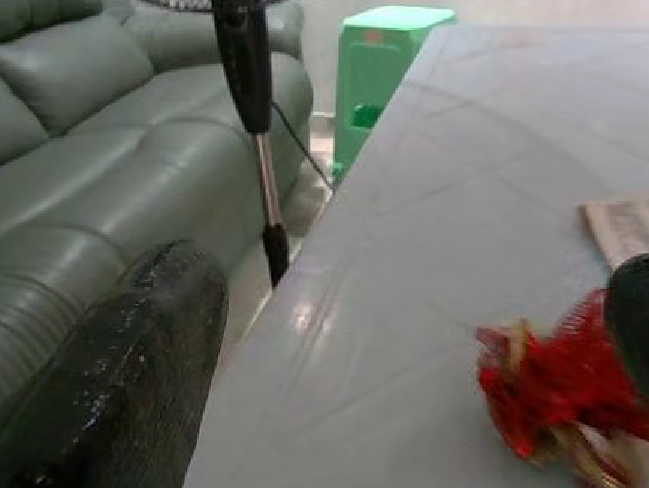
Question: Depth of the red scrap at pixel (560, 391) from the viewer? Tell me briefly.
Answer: The depth of the red scrap at pixel (560, 391) is 18.8 cm.

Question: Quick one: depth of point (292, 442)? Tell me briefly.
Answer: The distance from the camera to point (292, 442) is 22.9 cm.

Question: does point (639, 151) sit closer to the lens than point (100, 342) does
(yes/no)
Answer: No

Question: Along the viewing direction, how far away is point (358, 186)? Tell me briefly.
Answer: Relative to the camera, point (358, 186) sits at a depth of 41.3 cm.

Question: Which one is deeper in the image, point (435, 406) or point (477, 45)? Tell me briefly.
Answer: Of point (477, 45) and point (435, 406), the one sitting further away is point (477, 45).

